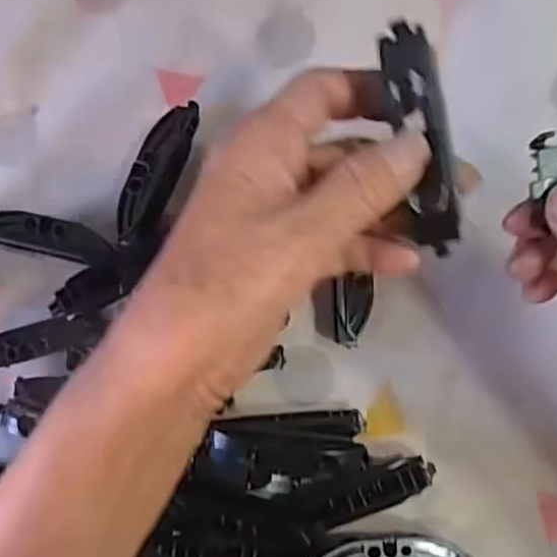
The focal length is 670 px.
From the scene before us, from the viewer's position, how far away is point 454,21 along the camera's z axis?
35.6cm

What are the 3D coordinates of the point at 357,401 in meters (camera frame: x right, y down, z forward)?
(0.041, 0.064, 0.347)

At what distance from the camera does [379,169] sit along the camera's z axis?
0.23 metres

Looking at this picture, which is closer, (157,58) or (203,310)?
(203,310)

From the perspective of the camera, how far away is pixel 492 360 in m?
0.34

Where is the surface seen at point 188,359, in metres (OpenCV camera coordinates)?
(-0.030, 0.027, 0.218)

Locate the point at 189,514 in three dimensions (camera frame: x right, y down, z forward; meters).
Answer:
(-0.044, 0.119, 0.325)

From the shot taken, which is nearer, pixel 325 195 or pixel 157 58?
pixel 325 195

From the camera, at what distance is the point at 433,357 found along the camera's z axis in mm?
345

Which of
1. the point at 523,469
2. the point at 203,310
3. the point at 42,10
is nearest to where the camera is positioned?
the point at 203,310

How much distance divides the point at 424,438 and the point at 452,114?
0.540 feet

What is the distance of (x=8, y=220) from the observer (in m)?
0.35

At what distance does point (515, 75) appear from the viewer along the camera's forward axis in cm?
34.5

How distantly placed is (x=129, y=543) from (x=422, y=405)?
0.544 feet

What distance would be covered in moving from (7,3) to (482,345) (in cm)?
31.2

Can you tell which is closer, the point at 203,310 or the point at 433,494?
the point at 203,310

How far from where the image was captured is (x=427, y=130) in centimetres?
23.9

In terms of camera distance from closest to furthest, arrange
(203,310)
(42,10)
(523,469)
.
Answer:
(203,310)
(523,469)
(42,10)

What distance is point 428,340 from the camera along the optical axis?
346 mm

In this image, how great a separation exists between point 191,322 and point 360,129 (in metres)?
0.10

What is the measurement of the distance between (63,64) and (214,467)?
0.752 ft

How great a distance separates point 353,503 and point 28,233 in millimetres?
218

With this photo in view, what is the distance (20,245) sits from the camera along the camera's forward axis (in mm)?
351
